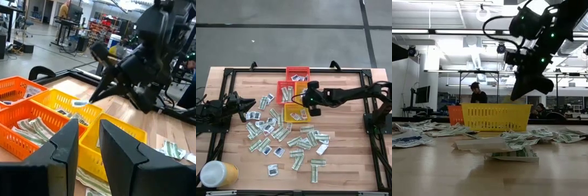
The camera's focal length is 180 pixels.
Prompt: Which way is the orange basket near [24, 126], left or right of the gripper jaws?
Response: left

Prompt: How much more forward travel do the fingers need to be level with the orange basket near [24, 126]? Round it.
Response: about 23 cm

